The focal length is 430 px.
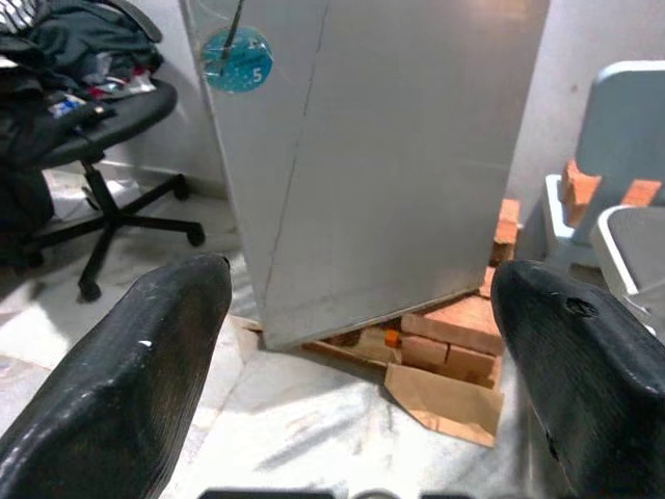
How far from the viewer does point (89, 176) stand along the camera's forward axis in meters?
1.24

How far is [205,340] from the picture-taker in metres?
0.08

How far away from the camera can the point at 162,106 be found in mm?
1093

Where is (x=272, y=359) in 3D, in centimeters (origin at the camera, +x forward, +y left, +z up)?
(99.1, 15.0, -25.9)

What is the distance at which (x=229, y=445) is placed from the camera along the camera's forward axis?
83.9 centimetres

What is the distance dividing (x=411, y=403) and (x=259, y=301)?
0.40m

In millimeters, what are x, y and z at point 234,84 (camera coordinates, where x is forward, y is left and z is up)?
(460, 113, 182)

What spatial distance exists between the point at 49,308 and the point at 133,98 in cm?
63.5

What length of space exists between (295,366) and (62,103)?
79.8 cm

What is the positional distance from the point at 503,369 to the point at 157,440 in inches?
38.77

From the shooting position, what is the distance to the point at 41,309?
117.1 cm

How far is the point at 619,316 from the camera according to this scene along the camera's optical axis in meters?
0.07

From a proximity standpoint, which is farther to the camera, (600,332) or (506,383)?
(506,383)

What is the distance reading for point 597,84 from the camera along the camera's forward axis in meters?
0.61

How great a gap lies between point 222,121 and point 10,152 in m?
0.69

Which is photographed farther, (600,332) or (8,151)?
(8,151)

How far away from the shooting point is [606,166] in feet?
2.21

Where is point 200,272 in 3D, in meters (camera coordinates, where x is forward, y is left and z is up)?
(0.084, 0.027, -0.005)

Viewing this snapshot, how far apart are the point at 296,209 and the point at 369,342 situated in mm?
506

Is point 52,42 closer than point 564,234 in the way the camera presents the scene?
No

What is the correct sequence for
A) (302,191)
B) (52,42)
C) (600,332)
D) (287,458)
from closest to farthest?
(600,332)
(302,191)
(287,458)
(52,42)

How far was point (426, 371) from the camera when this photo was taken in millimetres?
855

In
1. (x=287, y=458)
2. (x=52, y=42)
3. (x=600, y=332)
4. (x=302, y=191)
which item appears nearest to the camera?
(x=600, y=332)
